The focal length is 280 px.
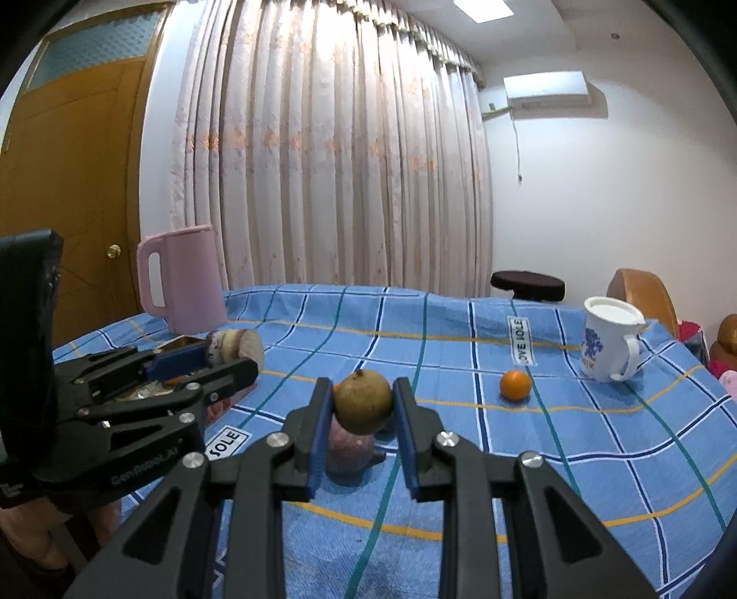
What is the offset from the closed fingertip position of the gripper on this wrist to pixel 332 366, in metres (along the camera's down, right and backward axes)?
(0.031, -0.038, -0.241)

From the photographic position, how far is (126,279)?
2.916ft

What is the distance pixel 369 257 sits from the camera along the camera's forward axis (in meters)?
1.56

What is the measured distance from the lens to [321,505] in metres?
0.17

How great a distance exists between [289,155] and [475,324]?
46.73 inches

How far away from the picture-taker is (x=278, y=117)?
1.02 m

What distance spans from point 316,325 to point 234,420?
0.27 meters

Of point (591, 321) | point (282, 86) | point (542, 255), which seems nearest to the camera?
point (591, 321)

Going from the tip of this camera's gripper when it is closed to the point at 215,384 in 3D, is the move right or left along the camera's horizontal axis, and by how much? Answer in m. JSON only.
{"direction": "left", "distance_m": 0.076}

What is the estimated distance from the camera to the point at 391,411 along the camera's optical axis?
0.376 ft

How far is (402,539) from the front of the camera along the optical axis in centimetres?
13.6

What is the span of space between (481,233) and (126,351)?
256.1 cm

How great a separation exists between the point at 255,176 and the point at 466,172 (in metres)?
1.71

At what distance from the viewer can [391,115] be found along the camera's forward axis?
4.564 feet

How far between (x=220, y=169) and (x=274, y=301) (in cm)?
82.9

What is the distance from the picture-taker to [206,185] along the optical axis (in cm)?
92.4

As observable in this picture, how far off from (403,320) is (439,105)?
2.12 meters

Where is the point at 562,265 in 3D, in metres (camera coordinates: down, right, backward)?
(-0.442, 1.780, -1.988)

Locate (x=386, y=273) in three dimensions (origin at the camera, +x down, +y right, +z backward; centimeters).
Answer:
(-23.8, 15.4, -160.2)

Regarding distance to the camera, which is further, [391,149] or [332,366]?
[391,149]

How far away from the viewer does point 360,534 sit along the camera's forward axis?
14.2 centimetres

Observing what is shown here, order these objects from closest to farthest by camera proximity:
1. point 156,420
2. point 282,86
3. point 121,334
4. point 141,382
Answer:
point 156,420
point 141,382
point 121,334
point 282,86

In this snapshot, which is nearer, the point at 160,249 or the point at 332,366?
the point at 332,366

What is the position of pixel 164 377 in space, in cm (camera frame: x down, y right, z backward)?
(3.9, -12.3, -14.4)

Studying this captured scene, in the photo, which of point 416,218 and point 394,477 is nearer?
point 394,477

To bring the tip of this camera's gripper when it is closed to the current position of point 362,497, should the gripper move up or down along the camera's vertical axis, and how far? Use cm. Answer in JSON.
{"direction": "down", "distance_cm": 9.6}

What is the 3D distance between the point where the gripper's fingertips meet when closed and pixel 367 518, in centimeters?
10.5
